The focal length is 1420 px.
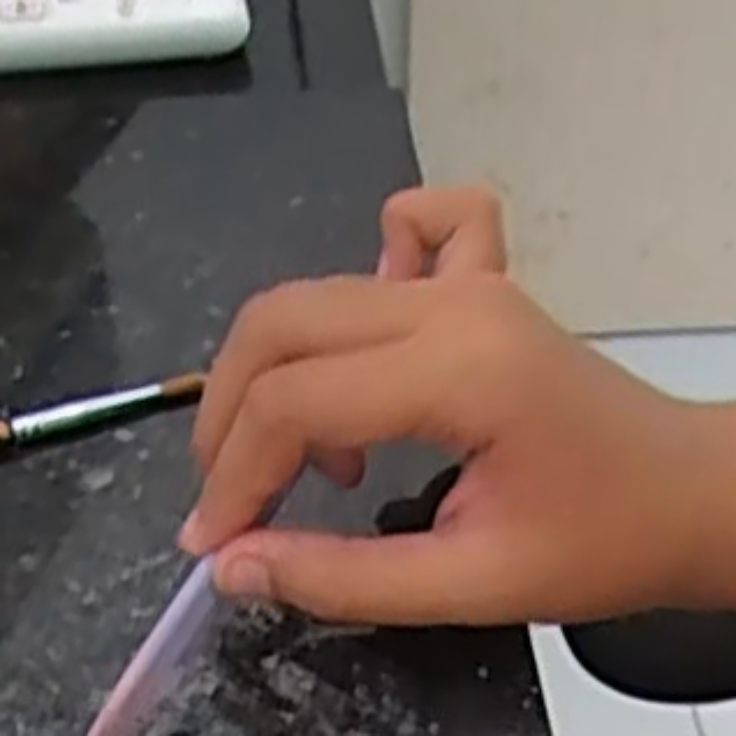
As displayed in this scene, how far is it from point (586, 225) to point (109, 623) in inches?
50.54

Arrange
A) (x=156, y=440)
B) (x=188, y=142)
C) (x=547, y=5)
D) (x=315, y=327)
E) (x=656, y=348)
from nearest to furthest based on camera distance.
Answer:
(x=315, y=327)
(x=156, y=440)
(x=188, y=142)
(x=547, y=5)
(x=656, y=348)

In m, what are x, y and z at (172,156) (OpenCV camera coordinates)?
(-0.064, -0.069, 0.463)

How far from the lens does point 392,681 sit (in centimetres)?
30.6

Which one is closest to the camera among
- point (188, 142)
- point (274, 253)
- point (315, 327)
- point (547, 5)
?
point (315, 327)

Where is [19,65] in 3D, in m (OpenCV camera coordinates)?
(-0.131, -0.113, 0.533)

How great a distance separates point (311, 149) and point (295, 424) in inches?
8.26

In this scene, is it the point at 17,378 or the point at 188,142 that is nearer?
the point at 17,378

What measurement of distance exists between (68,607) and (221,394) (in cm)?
6.5

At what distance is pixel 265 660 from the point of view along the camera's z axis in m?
0.311

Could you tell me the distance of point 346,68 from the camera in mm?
524

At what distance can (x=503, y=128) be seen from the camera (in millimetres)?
1442

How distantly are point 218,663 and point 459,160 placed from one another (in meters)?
1.230

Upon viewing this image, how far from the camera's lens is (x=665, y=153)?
143.3 cm

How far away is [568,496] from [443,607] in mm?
35

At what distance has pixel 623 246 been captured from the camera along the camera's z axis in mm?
1585

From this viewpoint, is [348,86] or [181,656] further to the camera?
[348,86]

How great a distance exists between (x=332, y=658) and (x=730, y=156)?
124.0 cm

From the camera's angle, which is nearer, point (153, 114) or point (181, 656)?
point (181, 656)

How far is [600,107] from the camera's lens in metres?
1.356

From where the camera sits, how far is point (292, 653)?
0.312 metres

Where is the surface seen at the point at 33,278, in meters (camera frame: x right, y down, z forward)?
(-0.098, -0.026, 0.417)

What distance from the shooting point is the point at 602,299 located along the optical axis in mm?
1677
